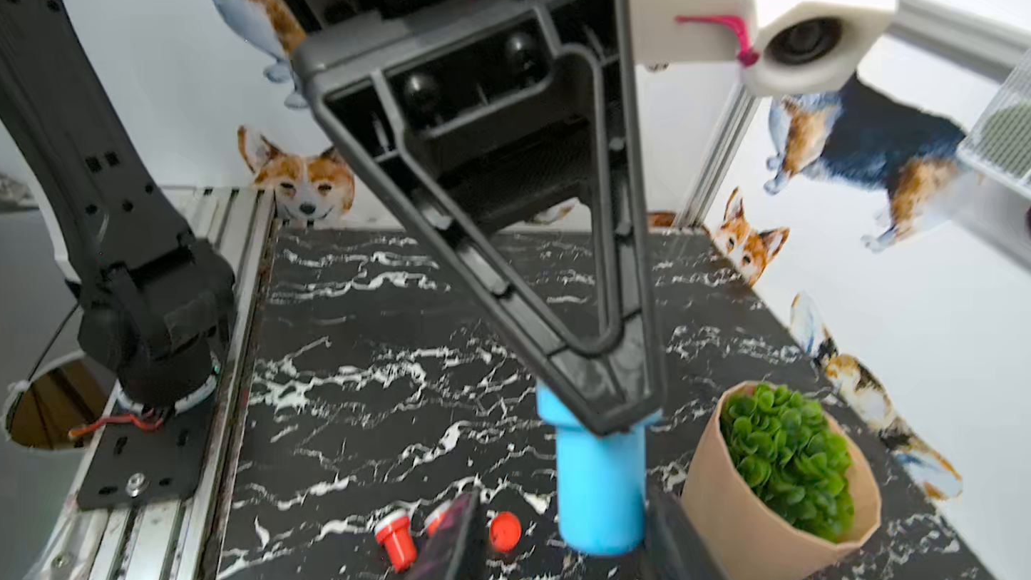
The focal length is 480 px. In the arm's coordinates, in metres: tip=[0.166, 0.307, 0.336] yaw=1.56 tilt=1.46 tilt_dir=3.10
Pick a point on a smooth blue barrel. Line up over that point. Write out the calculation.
Smooth blue barrel: pixel (602, 466)
Spot straight below the gripper: (569, 515)
Gap right in the picture: about 0.002 m
Gap up in the picture: about 0.001 m
Picture right, in the arm's axes = (cos(yaw), sin(yaw)) = (cos(1.56), sin(1.56)) = (0.011, 1.000)
Picture up, in the arm's axes = (-sin(yaw), cos(yaw)) = (-1.000, 0.011)
Move = gap right * picture right + gap up * picture up = 0.002 * (0.011, 1.000) + 0.001 * (-1.000, 0.011) = (-0.001, 0.002) m
Goal = tip + move = (0.166, 0.307) + (-0.001, 0.002) = (0.165, 0.309) m
Length of the move = sqrt((-0.001)^2 + 0.002^2) = 0.002 m
Lined up before the move (within 0.02 m)? 0.002 < 0.02, so yes
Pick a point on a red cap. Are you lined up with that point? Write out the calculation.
Red cap: pixel (393, 529)
Spot straight below the gripper: (569, 515)
Gap right in the picture: about -0.061 m
Gap up in the picture: about 0.140 m (measured parallel to the ground, though from here the point appears below the landing spot)
Picture right, in the arm's axes = (cos(yaw), sin(yaw)) = (cos(1.56), sin(1.56)) = (0.011, 1.000)
Picture up, in the arm's axes = (-sin(yaw), cos(yaw)) = (-1.000, 0.011)
Move = gap right * picture right + gap up * picture up = -0.061 * (0.011, 1.000) + 0.140 * (-1.000, 0.011) = (-0.141, -0.059) m
Goal = tip + move = (0.166, 0.307) + (-0.141, -0.059) = (0.025, 0.248) m
Length of the move = sqrt((-0.141)^2 + (-0.059)^2) = 0.153 m
Lined up (within 0.02 m)? 0.153 >= 0.02, so no
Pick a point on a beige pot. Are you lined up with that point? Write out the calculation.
Beige pot: pixel (764, 553)
Spot straight below the gripper: (569, 515)
Gap right in the picture: about 0.216 m
Gap up in the picture: about 0.133 m (measured parallel to the ground, though from here the point appears below the landing spot)
Picture right, in the arm's axes = (cos(yaw), sin(yaw)) = (cos(1.56), sin(1.56)) = (0.011, 1.000)
Picture up, in the arm's axes = (-sin(yaw), cos(yaw)) = (-1.000, 0.011)
Move = gap right * picture right + gap up * picture up = 0.216 * (0.011, 1.000) + 0.133 * (-1.000, 0.011) = (-0.131, 0.217) m
Goal = tip + move = (0.166, 0.307) + (-0.131, 0.217) = (0.035, 0.524) m
Length of the move = sqrt((-0.131)^2 + 0.217^2) = 0.253 m
Lined up (within 0.02 m)? 0.253 >= 0.02, so no
